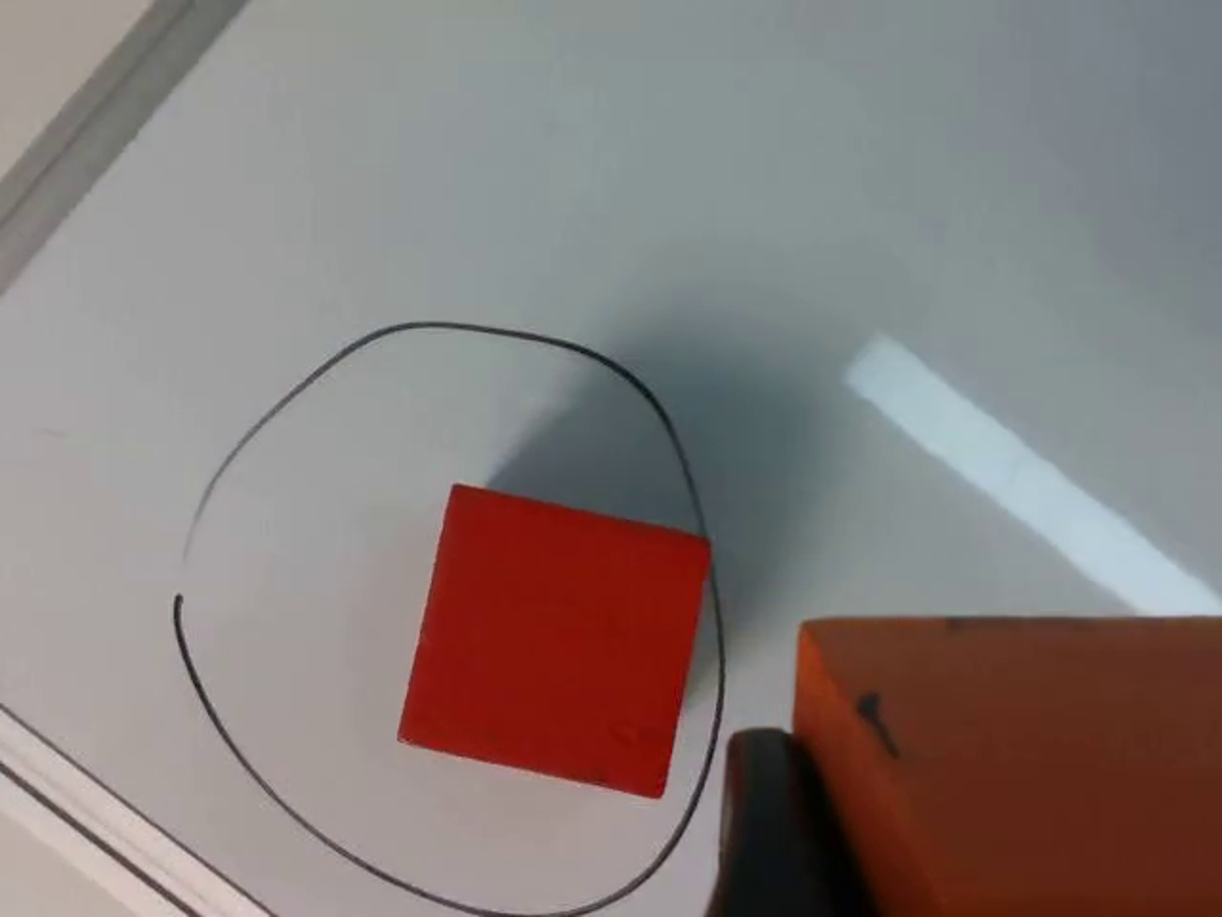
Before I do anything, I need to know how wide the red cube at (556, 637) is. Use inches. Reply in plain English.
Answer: Side to side, the width of the red cube at (556, 637) is about 2.0 in.
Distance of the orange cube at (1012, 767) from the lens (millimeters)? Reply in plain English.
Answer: The orange cube at (1012, 767) is at a depth of 93 mm.
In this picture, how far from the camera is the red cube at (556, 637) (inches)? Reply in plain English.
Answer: The red cube at (556, 637) is at a depth of 8.5 in.
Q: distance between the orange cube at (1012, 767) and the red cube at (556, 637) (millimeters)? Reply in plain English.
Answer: As the crow flies, the orange cube at (1012, 767) to the red cube at (556, 637) is 129 mm.
